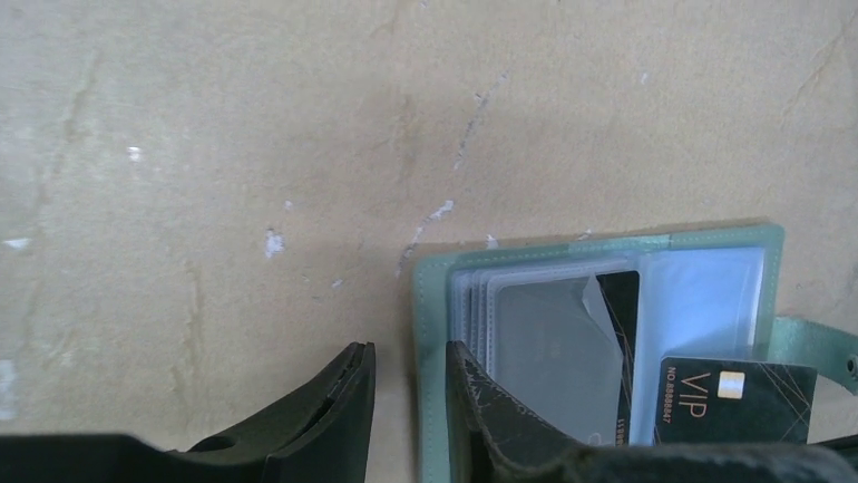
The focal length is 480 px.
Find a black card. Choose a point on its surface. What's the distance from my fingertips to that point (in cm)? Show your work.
Where the fingertips would meet: at (408, 353), depth ~ 14.8 cm
Black card: at (727, 401), depth ~ 18.5 cm
Ahead = object depth - fingertip depth = 18.5 - 14.8 = 3.7 cm
Right of the fingertips ~ 12.2 cm
Down from the fingertips ~ 2.5 cm
Total distance = sqrt(ahead**2 + right**2 + down**2) = sqrt(3.7**2 + 12.2**2 + 2.5**2) = 13.0 cm
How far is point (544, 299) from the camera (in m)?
0.16
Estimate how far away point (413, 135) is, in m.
0.15
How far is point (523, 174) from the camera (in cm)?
16.2
